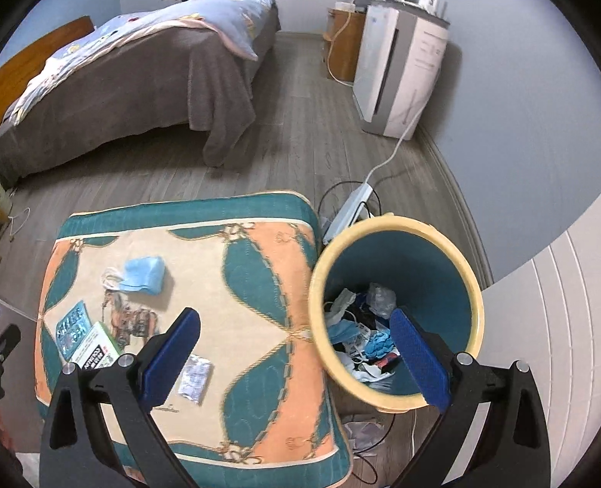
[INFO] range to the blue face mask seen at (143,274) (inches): 10.0
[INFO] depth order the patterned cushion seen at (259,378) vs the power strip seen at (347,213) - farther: power strip
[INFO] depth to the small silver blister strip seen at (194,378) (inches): 8.7
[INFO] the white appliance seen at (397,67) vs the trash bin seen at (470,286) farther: white appliance
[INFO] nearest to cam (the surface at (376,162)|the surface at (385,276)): surface at (385,276)
